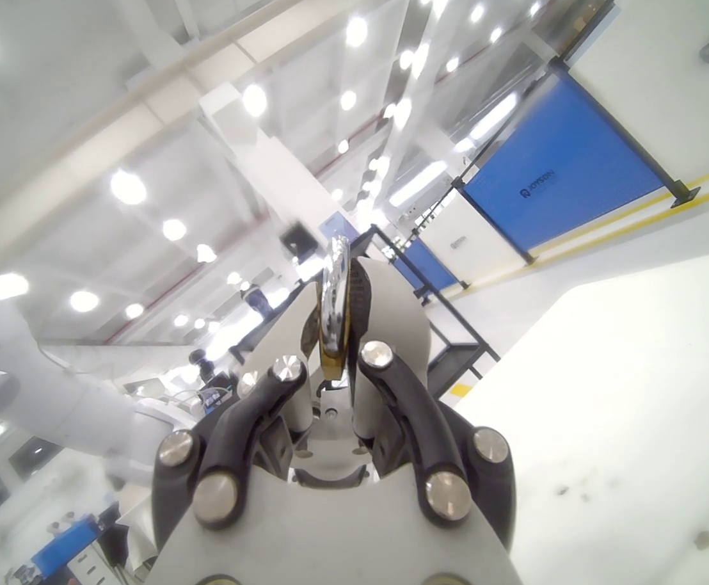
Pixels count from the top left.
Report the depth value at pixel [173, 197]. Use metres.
3.42m
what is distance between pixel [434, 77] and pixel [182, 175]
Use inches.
137in
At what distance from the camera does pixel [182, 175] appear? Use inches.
128in
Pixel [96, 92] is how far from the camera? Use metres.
2.17m
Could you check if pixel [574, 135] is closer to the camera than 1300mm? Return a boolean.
False
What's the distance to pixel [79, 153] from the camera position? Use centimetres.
218cm
